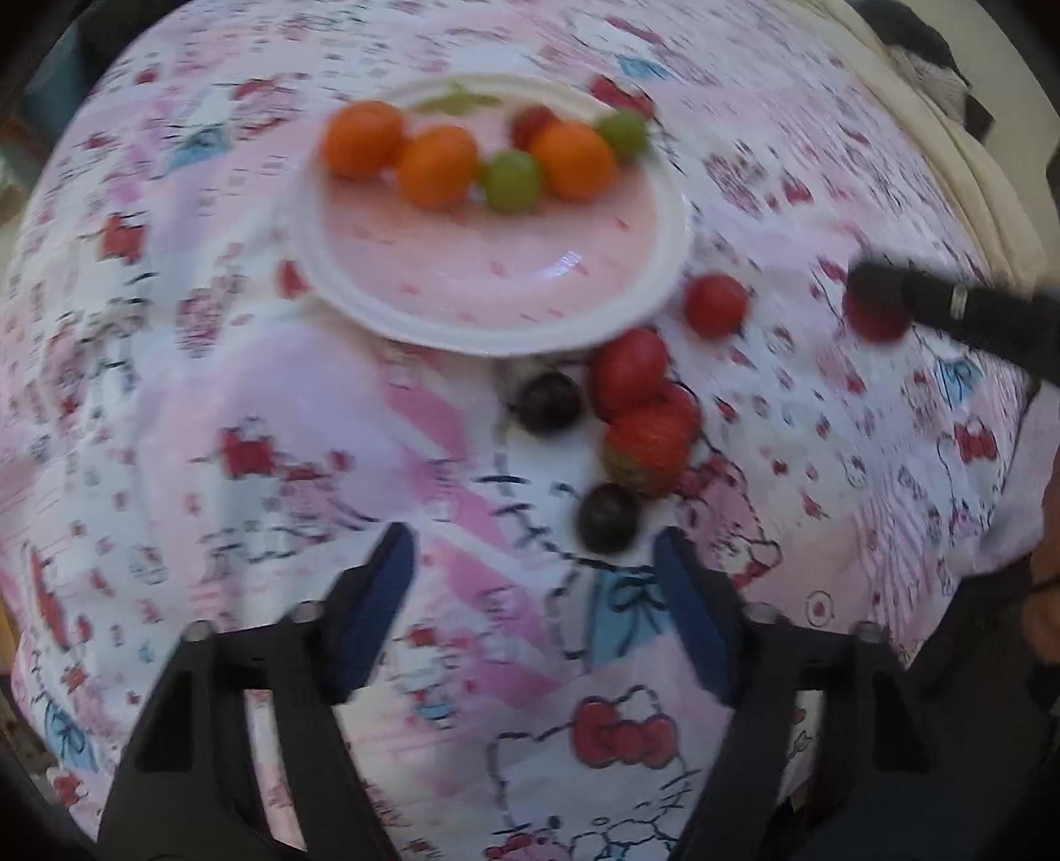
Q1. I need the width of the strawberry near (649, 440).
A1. 1.2 inches

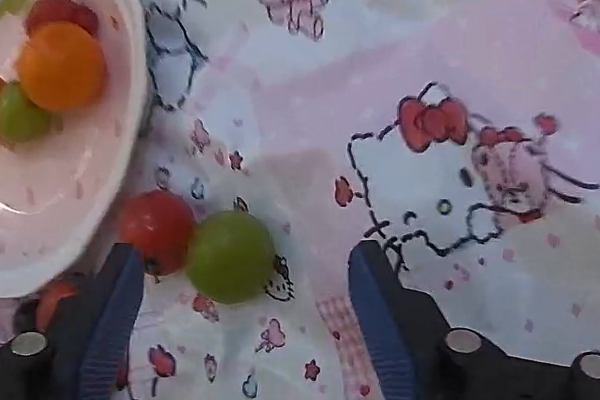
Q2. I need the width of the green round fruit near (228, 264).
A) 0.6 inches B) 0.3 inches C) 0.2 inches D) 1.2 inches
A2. D

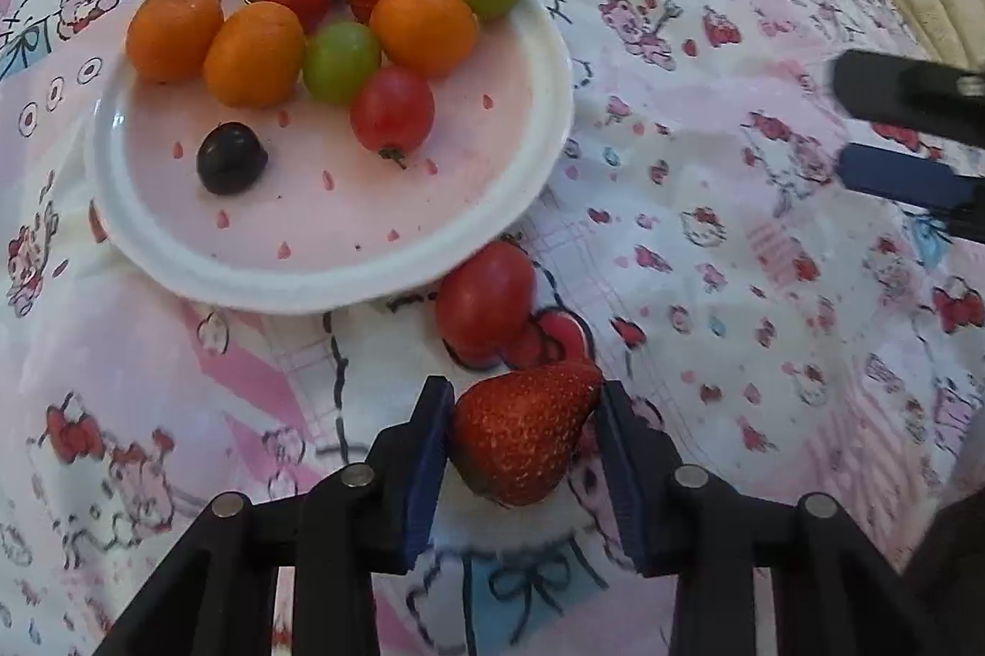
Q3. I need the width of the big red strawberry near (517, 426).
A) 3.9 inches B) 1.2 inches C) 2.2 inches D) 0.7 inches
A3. B

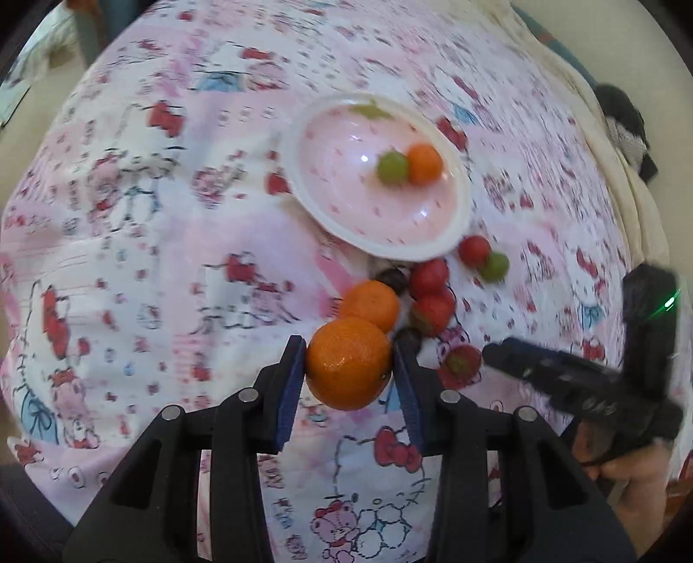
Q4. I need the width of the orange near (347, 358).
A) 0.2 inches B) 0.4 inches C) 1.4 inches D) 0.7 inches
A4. C

